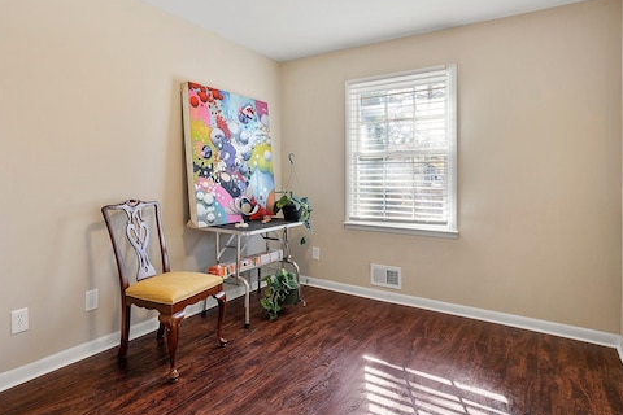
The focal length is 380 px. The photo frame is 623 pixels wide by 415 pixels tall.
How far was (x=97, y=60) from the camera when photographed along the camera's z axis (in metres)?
2.34

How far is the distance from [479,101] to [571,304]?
1.63 metres

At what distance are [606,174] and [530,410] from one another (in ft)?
5.52

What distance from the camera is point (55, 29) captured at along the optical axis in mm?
2110

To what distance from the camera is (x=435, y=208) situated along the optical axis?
10.8 feet

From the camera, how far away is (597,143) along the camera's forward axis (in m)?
2.66

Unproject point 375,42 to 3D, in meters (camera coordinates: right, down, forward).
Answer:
(0.60, -1.56, 3.44)

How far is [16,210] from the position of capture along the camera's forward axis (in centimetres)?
202

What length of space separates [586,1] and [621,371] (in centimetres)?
242

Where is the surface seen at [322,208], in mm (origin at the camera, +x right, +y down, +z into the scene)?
(107, -6, 3882)

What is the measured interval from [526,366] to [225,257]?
2356mm

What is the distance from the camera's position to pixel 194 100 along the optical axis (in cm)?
294

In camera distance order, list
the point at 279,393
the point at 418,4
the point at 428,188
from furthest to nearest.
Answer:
the point at 428,188, the point at 418,4, the point at 279,393

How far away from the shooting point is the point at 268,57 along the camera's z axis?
3.83 meters

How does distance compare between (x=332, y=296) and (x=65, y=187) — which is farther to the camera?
(x=332, y=296)

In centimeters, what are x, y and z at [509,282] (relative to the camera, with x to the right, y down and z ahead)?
(153, 57, 304)

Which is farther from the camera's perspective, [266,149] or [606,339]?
[266,149]

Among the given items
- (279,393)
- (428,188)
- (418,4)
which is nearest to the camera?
(279,393)

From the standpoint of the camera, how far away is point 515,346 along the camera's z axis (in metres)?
2.70

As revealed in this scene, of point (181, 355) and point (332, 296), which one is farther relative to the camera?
point (332, 296)

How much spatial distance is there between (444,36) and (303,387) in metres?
2.87

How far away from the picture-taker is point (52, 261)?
7.21 feet

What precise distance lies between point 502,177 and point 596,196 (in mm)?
589
